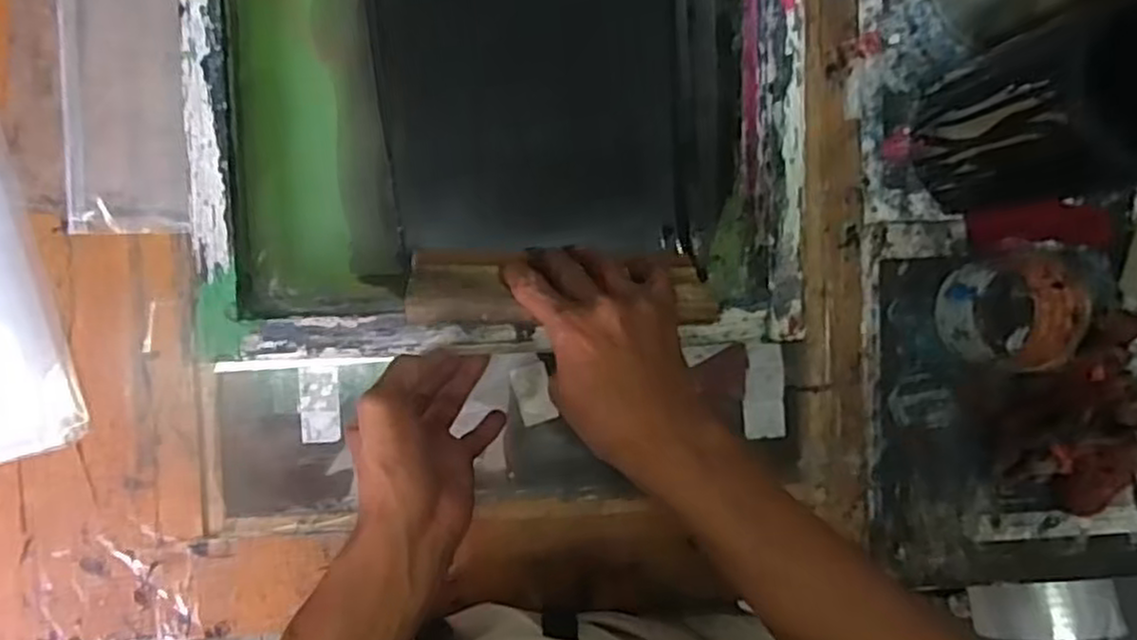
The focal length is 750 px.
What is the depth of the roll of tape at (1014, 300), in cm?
54.0
